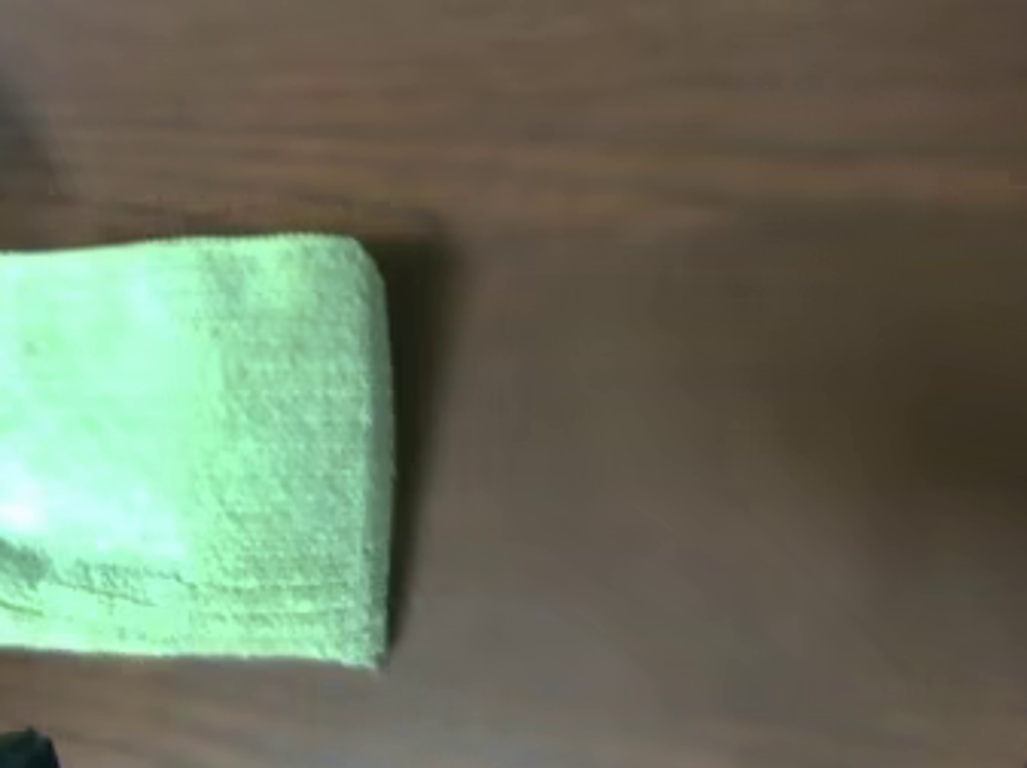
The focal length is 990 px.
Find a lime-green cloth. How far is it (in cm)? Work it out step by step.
Location: (126, 409)
Edges: (114, 248), (114, 650)
Apparent span = 650 − 248 = 402 px
Physical span ≈ 11.6 cm
Distance from the camera = focal length × physical span / apparent span = 990 × 11.6 / 402 = 28.6 cm
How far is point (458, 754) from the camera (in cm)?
28.4
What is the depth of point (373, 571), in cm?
29.0
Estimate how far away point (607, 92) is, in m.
0.34
